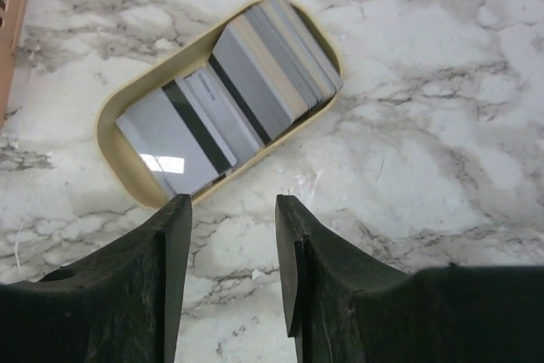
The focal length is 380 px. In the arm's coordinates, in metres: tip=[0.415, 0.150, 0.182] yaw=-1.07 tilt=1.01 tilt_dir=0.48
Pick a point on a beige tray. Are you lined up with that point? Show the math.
Beige tray: pixel (133, 174)
Where the gripper would land if lowered straight down: (235, 205)
Offset right in the image ~ -0.082 m
Offset up in the image ~ 0.025 m
Image right, in the arm's axes = (cos(yaw), sin(yaw)) = (cos(-1.07), sin(-1.07)) = (0.480, -0.877)
Image up, in the arm's axes = (-sin(yaw), cos(yaw)) = (0.877, 0.480)
Move = offset right * image right + offset up * image up = -0.082 * (0.480, -0.877) + 0.025 * (0.877, 0.480) = (-0.017, 0.084) m
New position = tip + move = (0.415, 0.150) + (-0.017, 0.084) = (0.398, 0.234) m
Distance to move = sqrt((-0.017)**2 + 0.084**2) = 0.086 m
Lined up (within 0.02 m)? 0.086 >= 0.02, so no
